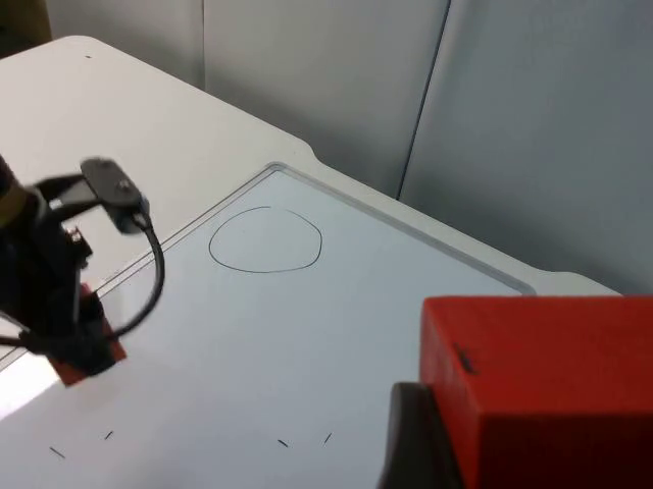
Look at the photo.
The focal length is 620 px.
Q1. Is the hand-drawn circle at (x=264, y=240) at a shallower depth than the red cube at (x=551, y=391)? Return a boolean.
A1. false

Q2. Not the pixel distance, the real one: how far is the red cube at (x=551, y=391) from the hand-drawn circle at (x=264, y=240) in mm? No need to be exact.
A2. about 674 mm

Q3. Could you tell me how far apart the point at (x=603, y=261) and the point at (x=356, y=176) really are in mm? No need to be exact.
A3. about 376 mm

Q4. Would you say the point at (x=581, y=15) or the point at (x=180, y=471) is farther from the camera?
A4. the point at (x=581, y=15)

